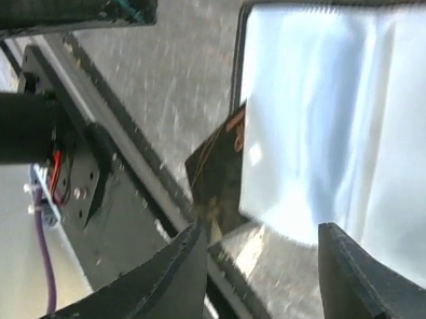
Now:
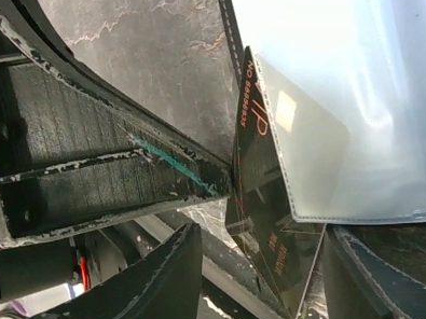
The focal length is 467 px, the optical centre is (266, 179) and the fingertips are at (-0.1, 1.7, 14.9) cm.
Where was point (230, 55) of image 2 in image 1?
[231, 81]
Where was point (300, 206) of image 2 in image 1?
[243, 201]
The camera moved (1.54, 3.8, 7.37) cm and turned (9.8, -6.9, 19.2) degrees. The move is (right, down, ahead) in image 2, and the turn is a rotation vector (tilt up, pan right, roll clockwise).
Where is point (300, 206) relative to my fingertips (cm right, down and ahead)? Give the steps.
In image 1: (243, 201)
Lens distortion: small
Corrected for the turn = (243, 201) rotated by (-9.8, 6.9, -19.2) degrees = (321, 278)
Disparity in y = 278 − 206 = 72 px
Pixels from centre = 278 − 179 = 99 px
Depth = (focal length × move down − pixels from centre × move ahead) ÷ disparity = (467 × 3.8 − 99 × 7.37) ÷ 72 = (1774.6 − 729.63) ÷ 72 = 1044.97 ÷ 72 = 14.5 cm
Right of the camera = (x − centre x) × depth ÷ focal length = (300 − 266) × 14.5 ÷ 467 = 1.1 cm
Down from the camera = (y − centre y) × depth ÷ focal length = (206 − 179) × 14.5 ÷ 467 = 0.8 cm
From the fingertips = (right, down, depth) − fingertips = (1.1, 0.8, 14.5) − (-0.1, 1.7, 14.9) = (1.2, -0.9, -0.4) cm
Is that point where the fingertips would close? yes
